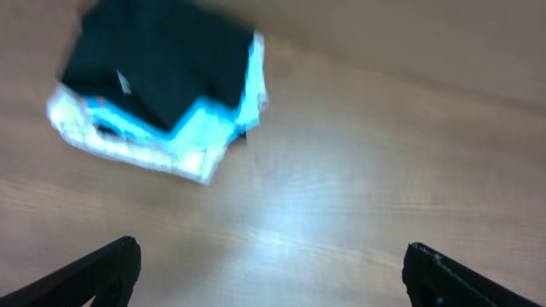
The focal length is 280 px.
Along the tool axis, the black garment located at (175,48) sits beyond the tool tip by 27.2 cm.
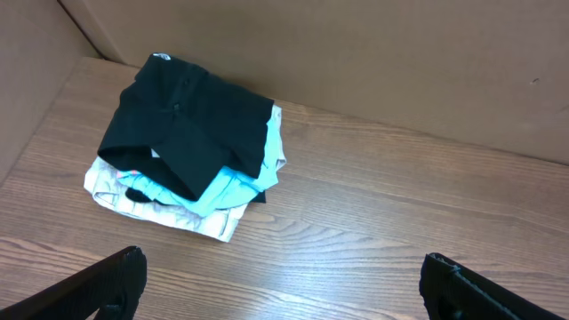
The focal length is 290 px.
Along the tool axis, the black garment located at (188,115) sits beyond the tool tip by 29.9 cm.
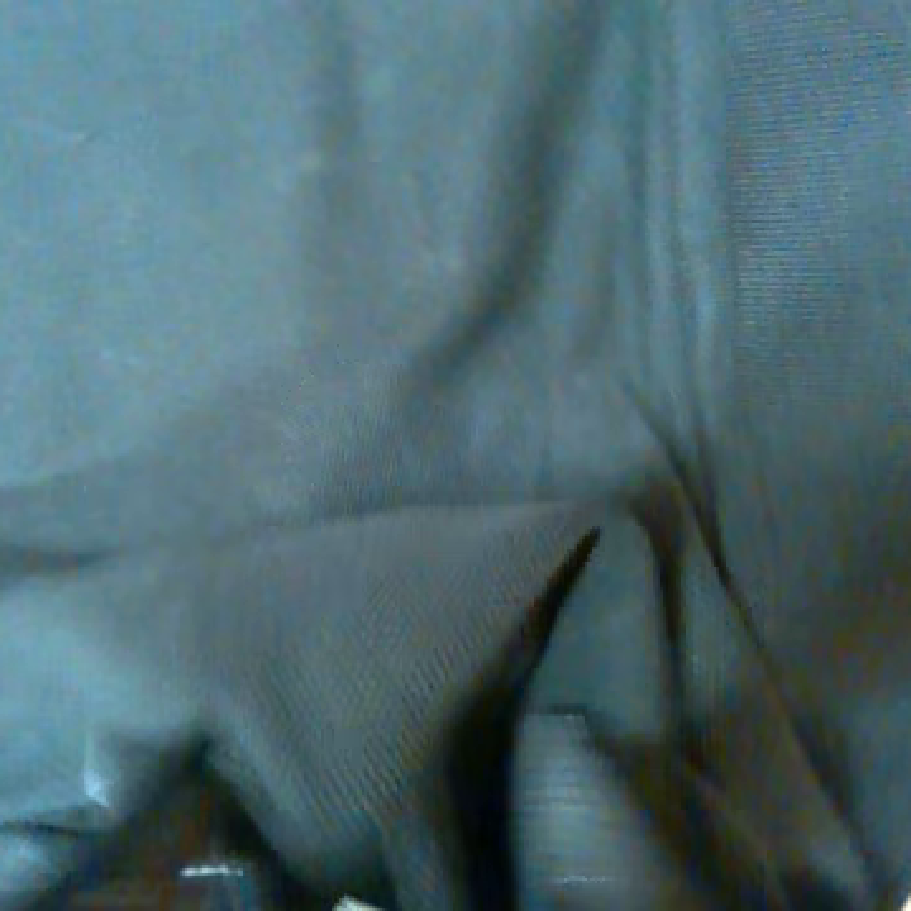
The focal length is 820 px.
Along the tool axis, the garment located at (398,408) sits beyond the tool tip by 6.2 cm.
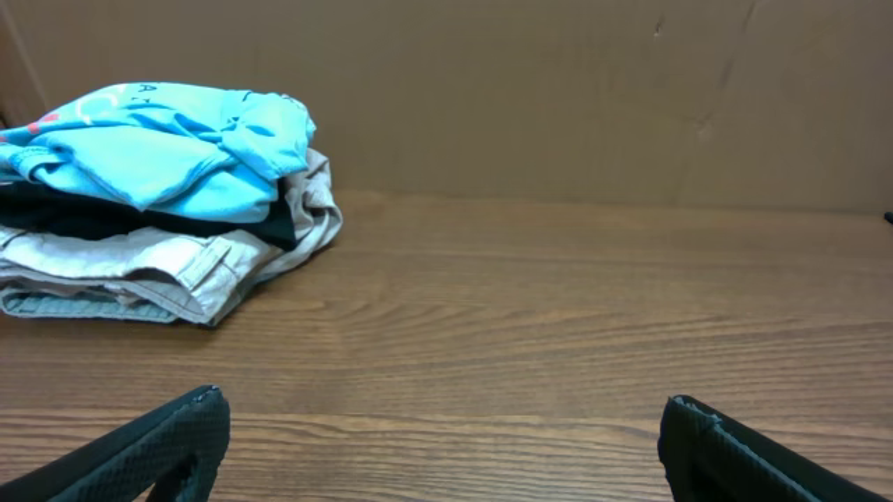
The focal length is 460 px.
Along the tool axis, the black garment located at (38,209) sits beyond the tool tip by 23.1 cm.
